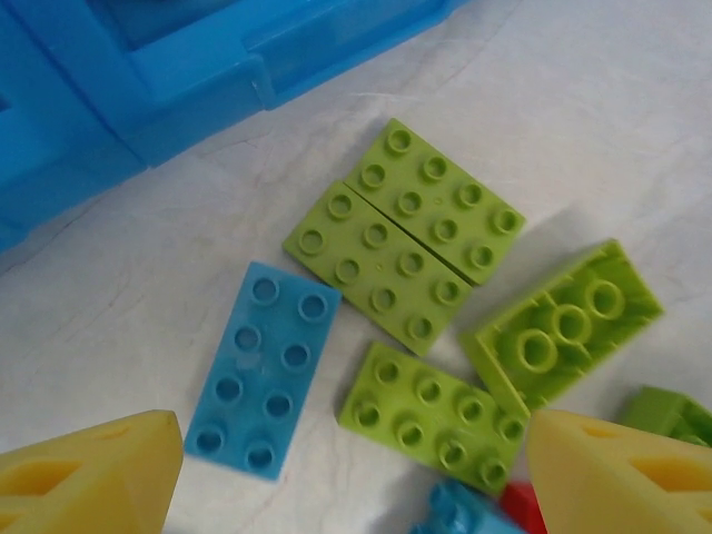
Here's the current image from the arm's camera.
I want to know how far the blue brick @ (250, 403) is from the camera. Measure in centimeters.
Around 13.6cm

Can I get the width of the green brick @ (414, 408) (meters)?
Around 0.031m

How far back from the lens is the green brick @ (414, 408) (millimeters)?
Around 152mm

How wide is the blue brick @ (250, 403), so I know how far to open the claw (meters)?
Around 0.031m

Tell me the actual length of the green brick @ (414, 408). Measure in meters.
Around 0.063m

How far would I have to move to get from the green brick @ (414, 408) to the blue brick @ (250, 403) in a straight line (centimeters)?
Around 5.6cm

